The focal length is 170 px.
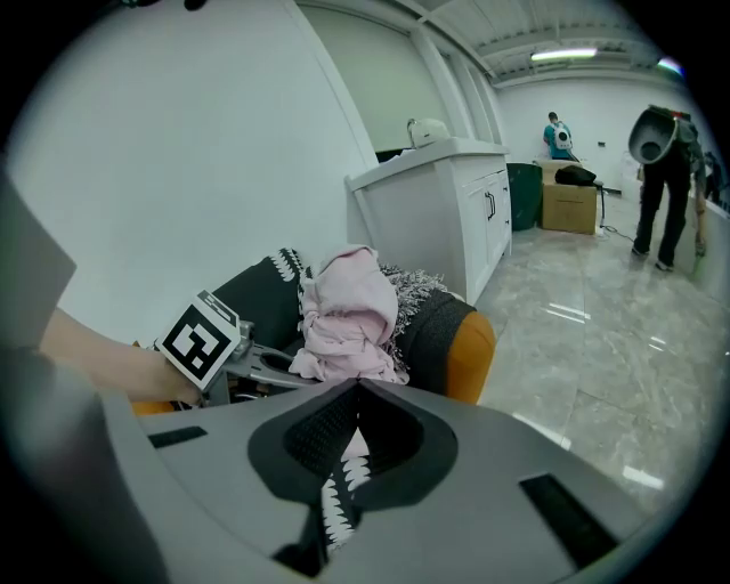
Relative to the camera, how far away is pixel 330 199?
27.24 inches

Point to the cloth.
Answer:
(349,315)

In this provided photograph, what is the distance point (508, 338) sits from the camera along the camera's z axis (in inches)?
25.58

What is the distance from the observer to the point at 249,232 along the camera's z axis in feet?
1.774

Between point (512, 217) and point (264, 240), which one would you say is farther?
point (512, 217)

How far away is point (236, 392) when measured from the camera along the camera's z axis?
0.487ft

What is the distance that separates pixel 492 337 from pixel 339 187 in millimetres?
791

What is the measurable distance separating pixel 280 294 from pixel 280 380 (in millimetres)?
465

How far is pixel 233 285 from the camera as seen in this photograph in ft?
1.681

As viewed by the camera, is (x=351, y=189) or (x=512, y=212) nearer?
(x=351, y=189)

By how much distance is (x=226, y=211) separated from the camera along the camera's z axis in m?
0.476

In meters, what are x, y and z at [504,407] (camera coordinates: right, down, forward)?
(0.504, 0.410, 0.444)

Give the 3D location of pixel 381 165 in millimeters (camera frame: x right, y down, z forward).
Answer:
(64, -457, 534)

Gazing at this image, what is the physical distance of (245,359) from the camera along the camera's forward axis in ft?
0.521

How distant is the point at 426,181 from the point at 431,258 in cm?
28.6

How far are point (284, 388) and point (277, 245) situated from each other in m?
0.586

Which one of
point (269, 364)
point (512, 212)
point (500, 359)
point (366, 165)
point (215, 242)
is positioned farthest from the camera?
point (512, 212)

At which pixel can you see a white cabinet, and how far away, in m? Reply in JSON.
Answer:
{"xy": [438, 194], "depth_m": 0.474}

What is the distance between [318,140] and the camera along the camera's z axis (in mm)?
592
